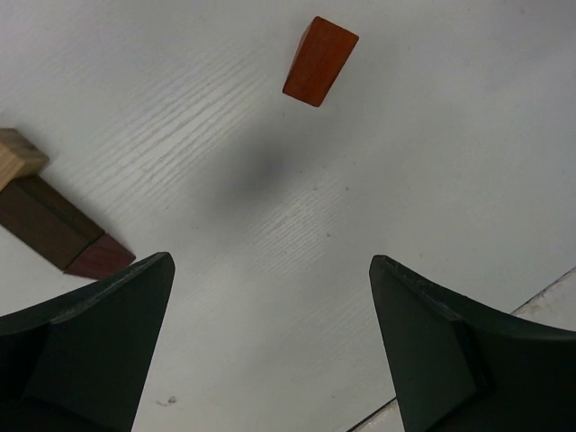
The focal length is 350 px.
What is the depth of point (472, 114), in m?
0.272
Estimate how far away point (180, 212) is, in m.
0.261
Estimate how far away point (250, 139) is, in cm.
25.5
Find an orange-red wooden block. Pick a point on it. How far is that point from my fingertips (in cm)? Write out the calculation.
Where the fingertips would meet: pixel (271, 261), depth ≈ 14.9 cm
Orange-red wooden block: pixel (319, 61), depth ≈ 22.9 cm
Forward = object depth - fingertip depth = 22.9 - 14.9 = 8.0 cm
Right of the fingertips ≈ 2.9 cm
Down from the fingertips ≈ -12.2 cm
Straight-line distance = sqrt(forward^2 + right^2 + down^2) = sqrt(8.0^2 + 2.9^2 + (-12.2)^2) = 14.9 cm
